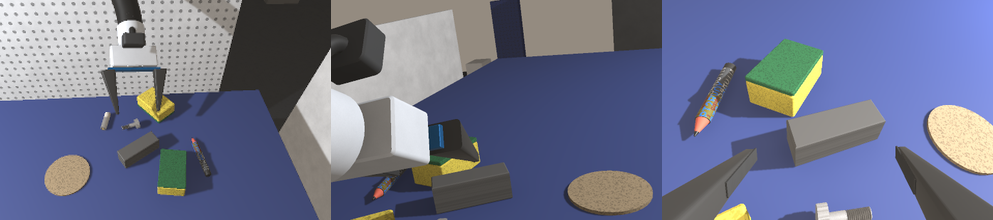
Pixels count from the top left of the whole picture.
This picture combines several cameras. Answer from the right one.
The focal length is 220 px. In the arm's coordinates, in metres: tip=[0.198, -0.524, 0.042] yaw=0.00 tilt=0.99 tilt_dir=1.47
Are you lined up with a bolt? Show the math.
Bolt: pixel (843, 214)
Going straight down, the gripper lands at: (817, 196)
Error right in the picture ≈ 0.020 m
Error up in the picture ≈ -0.018 m
Picture right, in the arm's axes = (cos(yaw), sin(yaw)) = (cos(0.00), sin(0.00)) = (1.000, 0.000)
Picture up, in the arm's axes = (-sin(yaw), cos(yaw)) = (0.000, 1.000)
Move = error right * picture right + error up * picture up = 0.020 * (1.000, 0.000) + (-0.018) * (0.000, 1.000) = (0.020, -0.018) m
New position = tip + move = (0.198, -0.524) + (0.020, -0.018) = (0.218, -0.542) m
Distance to move = sqrt(0.020^2 + (-0.018)^2) = 0.027 m
Lined up (within 0.02 m)? 0.027 >= 0.02, so no
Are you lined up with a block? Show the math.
Block: pixel (833, 130)
Going straight down, the gripper lands at: (817, 196)
Error right in the picture ≈ 0.009 m
Error up in the picture ≈ 0.045 m
Picture right, in the arm's axes = (cos(yaw), sin(yaw)) = (cos(0.00), sin(0.00)) = (1.000, 0.000)
Picture up, in the arm's axes = (-sin(yaw), cos(yaw)) = (0.000, 1.000)
Move = error right * picture right + error up * picture up = 0.009 * (1.000, 0.000) + 0.045 * (0.000, 1.000) = (0.009, 0.045) m
New position = tip + move = (0.198, -0.524) + (0.009, 0.045) = (0.207, -0.479) m
Distance to move = sqrt(0.009^2 + 0.045^2) = 0.046 m
Lined up (within 0.02 m)? 0.046 >= 0.02, so no
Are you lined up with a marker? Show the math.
Marker: pixel (714, 98)
Going straight down, the gripper lands at: (817, 196)
Error right in the picture ≈ -0.117 m
Error up in the picture ≈ 0.091 m
Picture right, in the arm's axes = (cos(yaw), sin(yaw)) = (cos(0.00), sin(0.00)) = (1.000, 0.000)
Picture up, in the arm's axes = (-sin(yaw), cos(yaw)) = (0.000, 1.000)
Move = error right * picture right + error up * picture up = -0.117 * (1.000, 0.000) + 0.091 * (0.000, 1.000) = (-0.117, 0.091) m
New position = tip + move = (0.198, -0.524) + (-0.117, 0.091) = (0.081, -0.433) m
Distance to move = sqrt((-0.117)^2 + 0.091^2) = 0.148 m
Lined up (within 0.02 m)? 0.148 >= 0.02, so no
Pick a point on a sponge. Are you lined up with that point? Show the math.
Sponge: pixel (784, 77)
Going straight down, the gripper lands at: (817, 196)
Error right in the picture ≈ -0.045 m
Error up in the picture ≈ 0.105 m
Picture right, in the arm's axes = (cos(yaw), sin(yaw)) = (cos(0.00), sin(0.00)) = (1.000, 0.000)
Picture up, in the arm's axes = (-sin(yaw), cos(yaw)) = (0.000, 1.000)
Move = error right * picture right + error up * picture up = -0.045 * (1.000, 0.000) + 0.105 * (0.000, 1.000) = (-0.045, 0.105) m
New position = tip + move = (0.198, -0.524) + (-0.045, 0.105) = (0.153, -0.419) m
Distance to move = sqrt((-0.045)^2 + 0.105^2) = 0.114 m
Lined up (within 0.02 m)? 0.114 >= 0.02, so no
